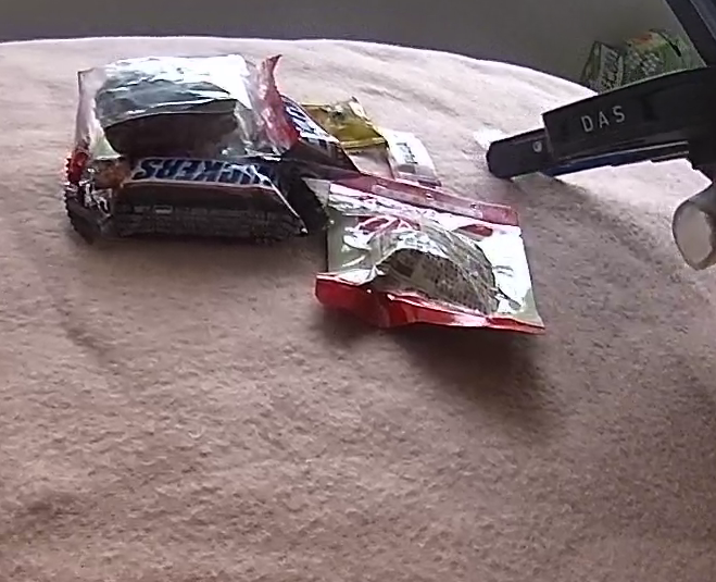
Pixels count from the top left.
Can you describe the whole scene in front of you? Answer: Several packaged snacks lie in a loose group on a pinkish-beige fuzzy cloth, including a dark Snickers package and a shiny packet with red edges. A black arm-like part marked DAS reaches in from the right. Behind it, a green package is partly visible near the grey background.
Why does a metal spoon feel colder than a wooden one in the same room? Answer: Metal conducts heat away from your hand faster than wood does, so it feels colder even at the same temperature.
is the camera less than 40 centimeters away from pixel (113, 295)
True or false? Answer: True.
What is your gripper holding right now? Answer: Nothing that I can see.
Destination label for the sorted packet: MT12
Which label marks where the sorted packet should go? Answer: The sorted packet should go to the place labelled MT12.
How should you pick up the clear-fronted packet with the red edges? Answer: Grip it gently by a flat sealed edge so the contents aren't crushed and the packet doesn't tear.
